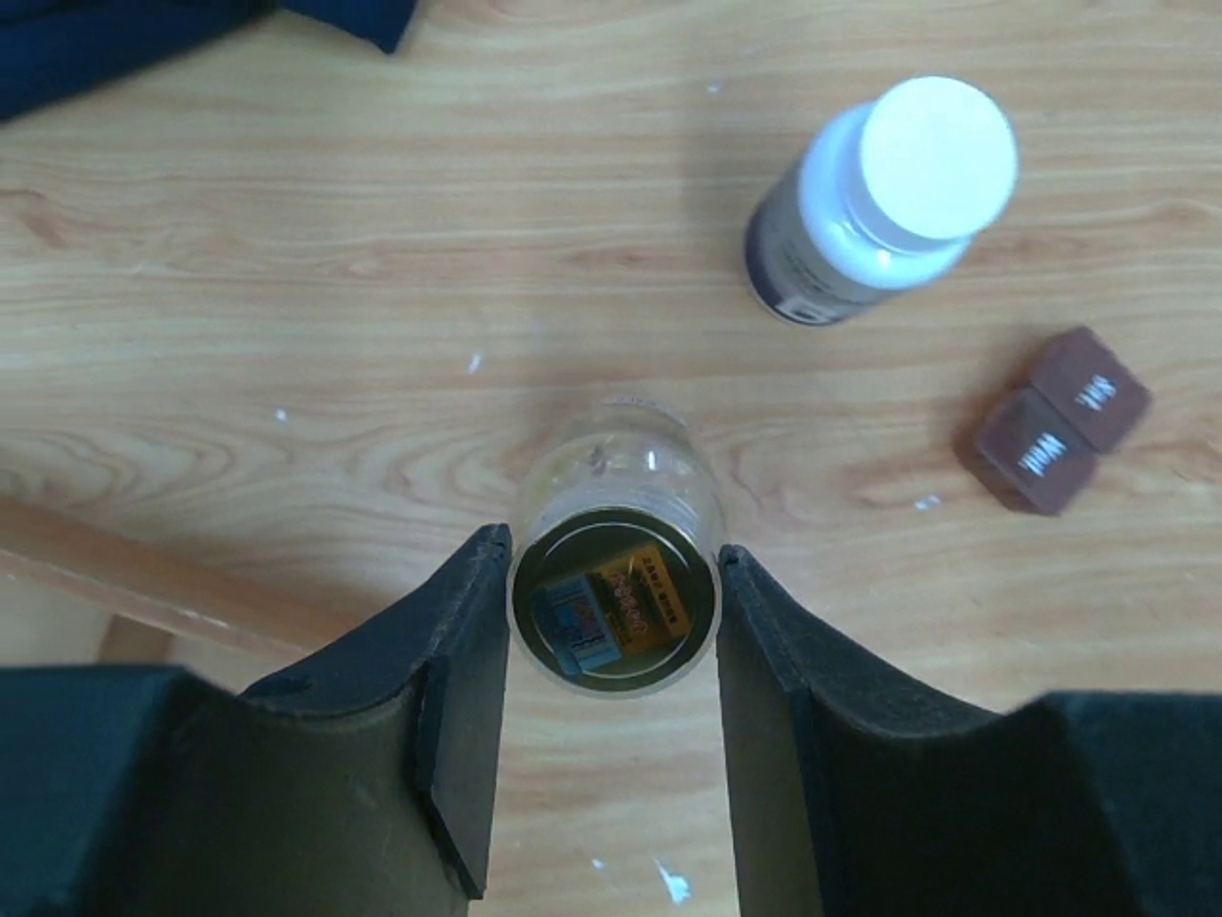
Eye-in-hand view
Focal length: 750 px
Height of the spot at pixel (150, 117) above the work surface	0.0 centimetres
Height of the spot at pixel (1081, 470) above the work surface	2.3 centimetres
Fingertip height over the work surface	10.4 centimetres
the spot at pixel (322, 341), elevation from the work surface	0.0 centimetres
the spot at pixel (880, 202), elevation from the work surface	8.6 centimetres
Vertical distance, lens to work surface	25.2 centimetres
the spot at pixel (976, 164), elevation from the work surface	8.8 centimetres
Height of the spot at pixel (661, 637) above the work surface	11.9 centimetres
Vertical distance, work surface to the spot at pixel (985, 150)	8.8 centimetres
